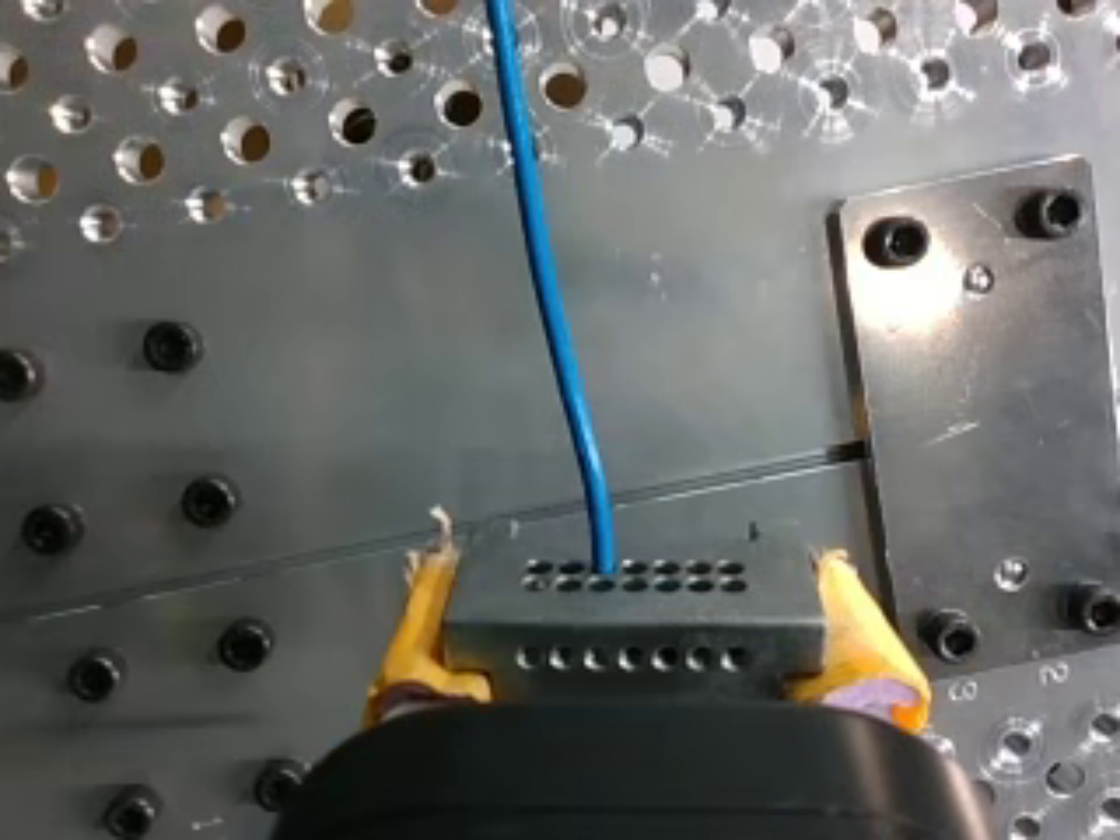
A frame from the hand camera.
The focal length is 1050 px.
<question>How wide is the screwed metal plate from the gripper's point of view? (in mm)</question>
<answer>Roughly 51 millimetres.</answer>
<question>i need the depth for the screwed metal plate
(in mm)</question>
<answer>Somewhere near 210 millimetres.</answer>
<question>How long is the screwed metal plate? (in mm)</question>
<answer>I'd guess 97 millimetres.</answer>
